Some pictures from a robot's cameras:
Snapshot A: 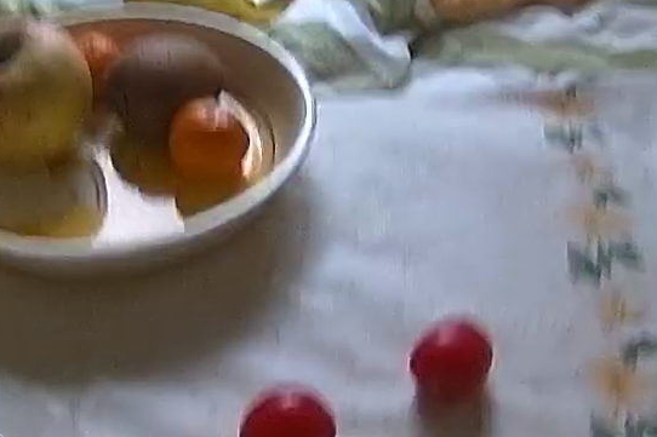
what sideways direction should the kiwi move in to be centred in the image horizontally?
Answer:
Right.
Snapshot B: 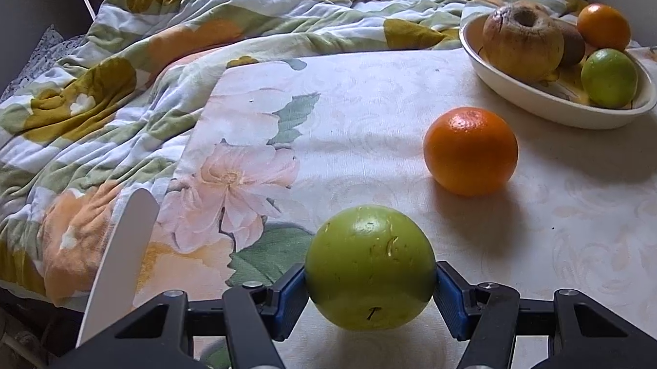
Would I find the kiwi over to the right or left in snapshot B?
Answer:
Right.
